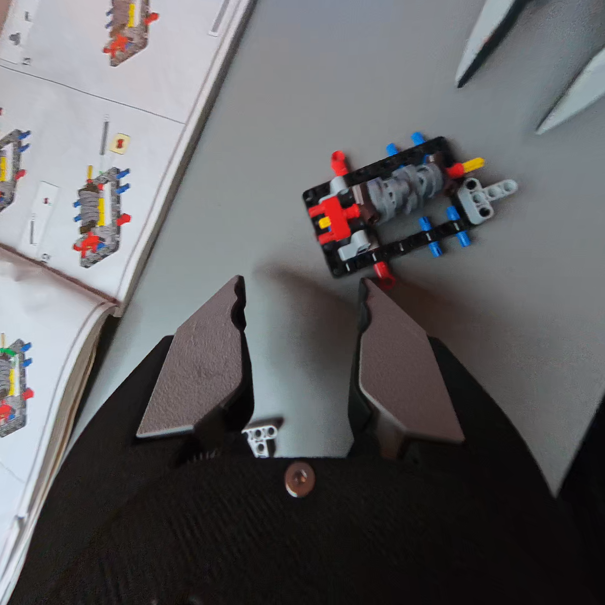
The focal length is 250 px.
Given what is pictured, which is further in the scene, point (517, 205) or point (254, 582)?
point (517, 205)

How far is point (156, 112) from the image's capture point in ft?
0.583

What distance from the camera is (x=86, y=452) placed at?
0.058 meters

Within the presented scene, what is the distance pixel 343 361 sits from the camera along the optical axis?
0.152 meters

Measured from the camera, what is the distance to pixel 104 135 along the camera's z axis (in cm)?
18.2

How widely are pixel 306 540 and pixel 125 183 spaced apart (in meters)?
0.221

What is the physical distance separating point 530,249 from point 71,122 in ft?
1.043

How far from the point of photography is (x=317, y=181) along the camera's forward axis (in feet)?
0.531

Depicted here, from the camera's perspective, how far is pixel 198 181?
175 mm

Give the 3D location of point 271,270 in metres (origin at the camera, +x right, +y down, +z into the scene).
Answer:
(-0.020, -0.020, 0.162)

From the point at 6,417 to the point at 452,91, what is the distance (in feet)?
1.176

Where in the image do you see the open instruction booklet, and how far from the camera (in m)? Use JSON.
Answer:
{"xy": [82, 131], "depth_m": 0.185}

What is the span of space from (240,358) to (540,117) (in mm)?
208

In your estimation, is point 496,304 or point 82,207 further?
point 82,207

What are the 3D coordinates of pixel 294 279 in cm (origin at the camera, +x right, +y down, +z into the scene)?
(-0.5, -1.5, 16.0)

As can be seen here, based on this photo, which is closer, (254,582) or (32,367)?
(254,582)

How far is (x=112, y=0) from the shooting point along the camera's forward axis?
190 mm

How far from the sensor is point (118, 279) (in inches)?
6.79
